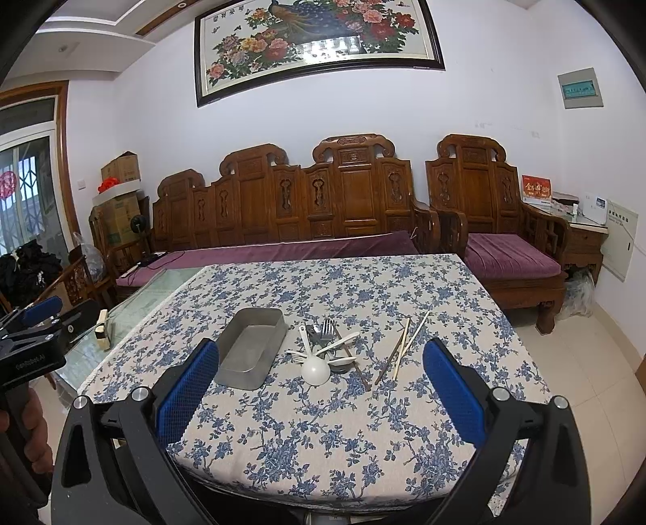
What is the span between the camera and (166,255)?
1744 mm

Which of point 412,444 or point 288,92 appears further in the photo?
point 288,92

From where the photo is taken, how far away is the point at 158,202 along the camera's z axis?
1796 millimetres

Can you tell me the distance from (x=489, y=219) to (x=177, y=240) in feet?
7.716

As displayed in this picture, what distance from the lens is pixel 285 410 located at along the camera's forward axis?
379 mm

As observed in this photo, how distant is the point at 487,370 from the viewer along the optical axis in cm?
37.5

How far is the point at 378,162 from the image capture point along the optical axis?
1.424 m

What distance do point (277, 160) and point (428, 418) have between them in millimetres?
1643

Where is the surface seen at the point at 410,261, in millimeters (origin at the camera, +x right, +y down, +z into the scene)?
(323, -42, 862)

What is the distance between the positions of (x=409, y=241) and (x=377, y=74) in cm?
113.0

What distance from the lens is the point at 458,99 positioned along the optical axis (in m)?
1.156

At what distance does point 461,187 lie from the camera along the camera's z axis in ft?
4.420

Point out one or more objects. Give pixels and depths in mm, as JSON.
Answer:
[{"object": "matching armchair", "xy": [484, 211], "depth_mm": 1340}]

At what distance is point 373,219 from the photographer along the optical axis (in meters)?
1.505

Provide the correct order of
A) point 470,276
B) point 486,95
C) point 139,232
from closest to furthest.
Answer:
point 470,276
point 486,95
point 139,232

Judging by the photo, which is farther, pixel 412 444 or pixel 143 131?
pixel 143 131

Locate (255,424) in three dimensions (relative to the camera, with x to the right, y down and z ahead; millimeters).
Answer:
(-112, 256, 354)

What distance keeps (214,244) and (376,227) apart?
46.55 inches
